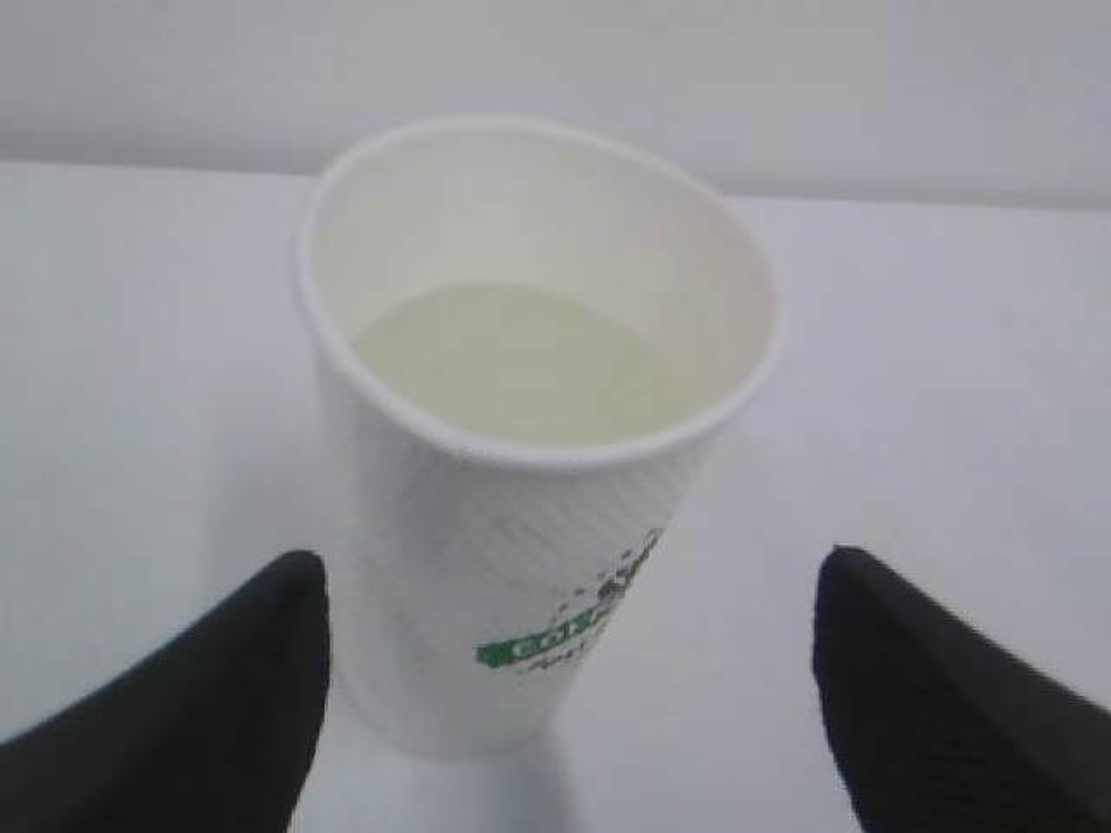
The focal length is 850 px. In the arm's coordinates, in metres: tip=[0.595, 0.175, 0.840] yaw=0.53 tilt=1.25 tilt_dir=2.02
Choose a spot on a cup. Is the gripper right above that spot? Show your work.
Cup: pixel (523, 471)
Going straight down, the gripper lands at: (571, 613)
Error right in the picture ~ -0.012 m
Error up in the picture ~ 0.000 m
Picture right, in the arm's axes = (cos(yaw), sin(yaw)) = (cos(0.53), sin(0.53)) = (0.863, 0.506)
Picture up, in the arm's axes = (-sin(yaw), cos(yaw)) = (-0.506, 0.863)
Move = error right * picture right + error up * picture up = -0.012 * (0.863, 0.506) + 0.000 * (-0.506, 0.863) = (-0.010, -0.006) m
Target = tip + move = (0.595, 0.175) + (-0.010, -0.006) = (0.585, 0.169) m
Length of the move = sqrt((-0.010)**2 + (-0.006)**2) = 0.012 m
Lined up (within 0.02 m)? 0.012 < 0.02, so yes
